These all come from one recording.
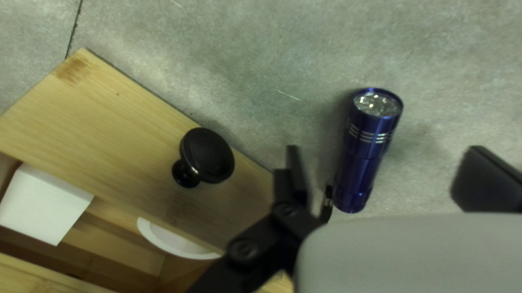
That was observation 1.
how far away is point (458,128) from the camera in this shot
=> It's roughly 16.9 cm from the lens.
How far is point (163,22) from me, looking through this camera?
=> It's about 14.6 cm away.
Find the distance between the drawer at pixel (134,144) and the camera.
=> Somewhere near 14.7 cm.
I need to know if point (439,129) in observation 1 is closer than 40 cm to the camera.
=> yes
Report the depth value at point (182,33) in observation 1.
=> About 14.9 cm.
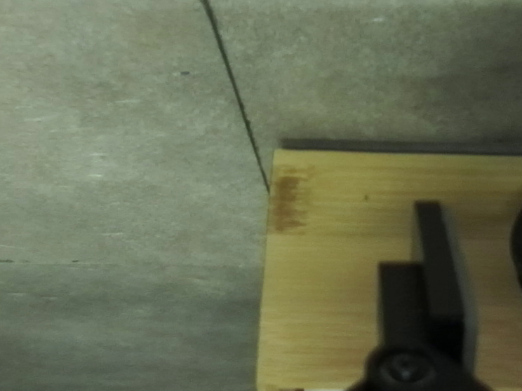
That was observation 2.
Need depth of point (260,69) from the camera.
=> Looks like 19.6 cm.
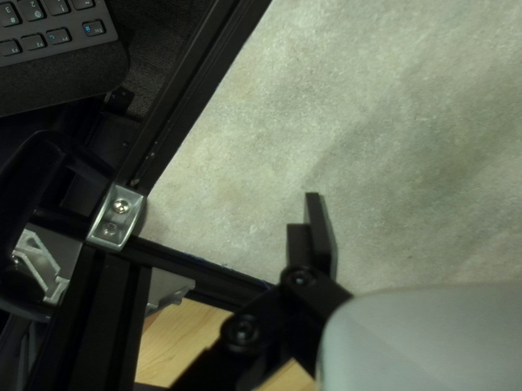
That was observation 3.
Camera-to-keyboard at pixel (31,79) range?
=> Approximately 33.6 cm.
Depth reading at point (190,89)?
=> Its depth is about 19.0 cm.
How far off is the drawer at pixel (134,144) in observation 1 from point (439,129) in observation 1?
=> 16.9 cm
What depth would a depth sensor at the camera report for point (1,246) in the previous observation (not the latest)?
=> 32.8 cm or so.
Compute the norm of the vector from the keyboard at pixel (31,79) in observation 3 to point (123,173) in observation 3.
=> roughly 19.3 cm
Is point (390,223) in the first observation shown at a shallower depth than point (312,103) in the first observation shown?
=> yes
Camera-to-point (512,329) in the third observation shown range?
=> Depth: 7.0 cm.
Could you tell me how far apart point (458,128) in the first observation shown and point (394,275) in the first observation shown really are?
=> Around 13.9 cm.
